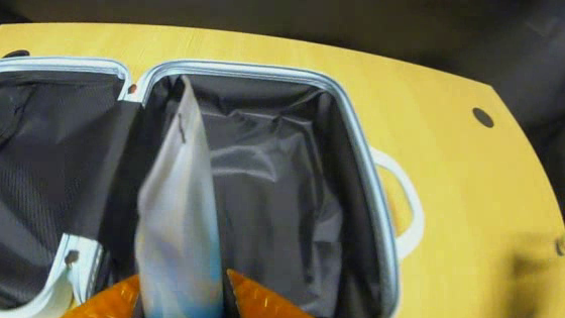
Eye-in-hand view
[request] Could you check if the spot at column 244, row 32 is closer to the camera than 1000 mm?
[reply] Yes
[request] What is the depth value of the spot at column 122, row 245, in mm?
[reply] Roughly 212 mm.
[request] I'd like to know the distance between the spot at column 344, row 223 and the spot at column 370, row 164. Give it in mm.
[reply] It comes to 64 mm.
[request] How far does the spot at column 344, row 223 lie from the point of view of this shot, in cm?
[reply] I'd say 28.3 cm.
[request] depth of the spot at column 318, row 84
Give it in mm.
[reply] Depth: 367 mm.
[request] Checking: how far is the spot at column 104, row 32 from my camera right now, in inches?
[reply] Looks like 17.9 in.
